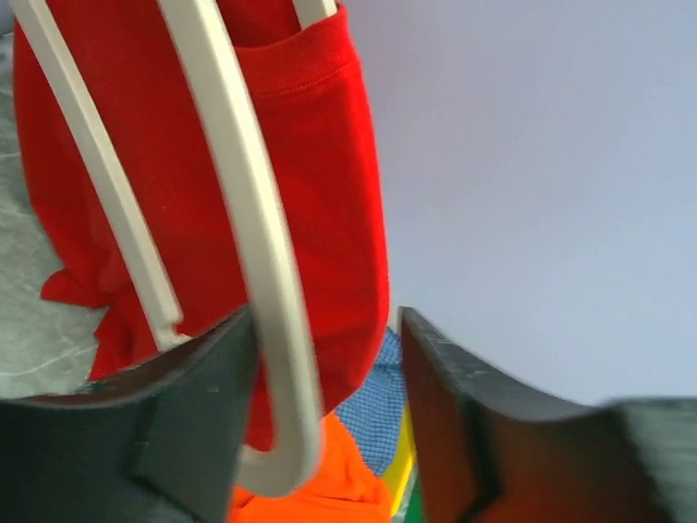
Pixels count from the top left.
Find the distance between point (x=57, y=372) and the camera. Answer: Approximately 17.3 in.
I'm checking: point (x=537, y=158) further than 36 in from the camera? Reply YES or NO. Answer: NO.
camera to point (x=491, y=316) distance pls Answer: Approximately 25.7 in.
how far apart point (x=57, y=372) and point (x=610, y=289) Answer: Approximately 25.8 in.
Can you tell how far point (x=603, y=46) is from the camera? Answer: Approximately 15.1 in.
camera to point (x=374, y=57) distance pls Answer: Approximately 18.4 in.
